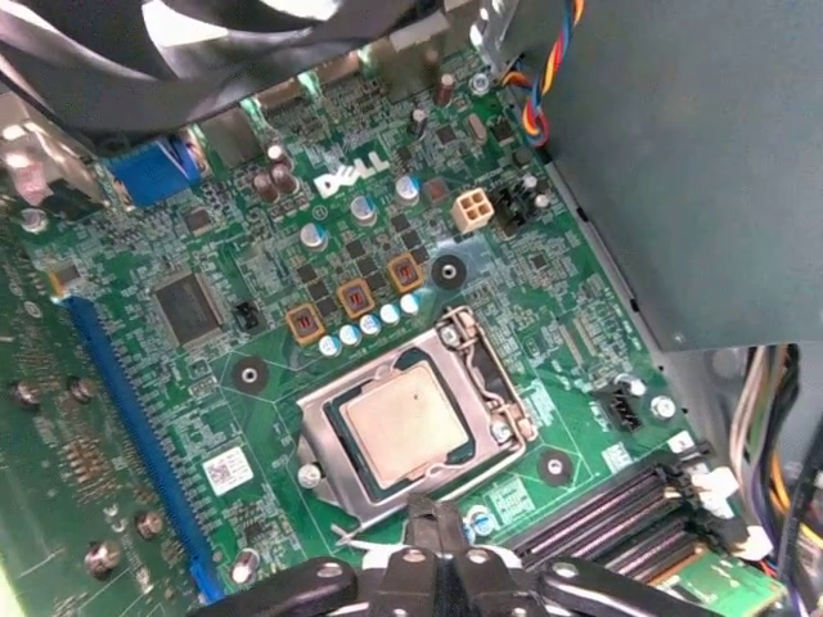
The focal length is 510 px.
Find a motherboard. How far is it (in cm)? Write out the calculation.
Location: (352, 327)
Edges: (13, 397), (610, 284)
Apparent size = sqrt((610 - 13)**2 + (397 - 284)**2) = 608 px
Physical size ~ 17.8 cm
Distance from the camera = focal length * physical size / apparent size = 510 * 17.8 / 608 = 14.9 cm
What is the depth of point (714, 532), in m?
0.157
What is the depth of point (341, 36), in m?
0.127
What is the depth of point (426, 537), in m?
0.118
